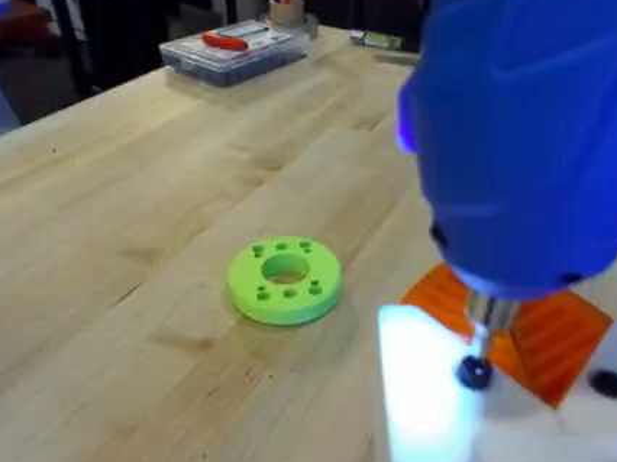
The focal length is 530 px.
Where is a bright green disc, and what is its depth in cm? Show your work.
Location: (283, 275)
Endpoints: (228, 280), (341, 280)
Apparent size = 341 - 228 = 113 px
Real size ~ 8.7 cm
Distance = focal length * real size / apparent size = 530 * 8.7 / 113 = 40.8 cm
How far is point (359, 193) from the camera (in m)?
0.550
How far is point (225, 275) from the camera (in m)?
0.436
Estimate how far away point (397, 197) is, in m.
0.546
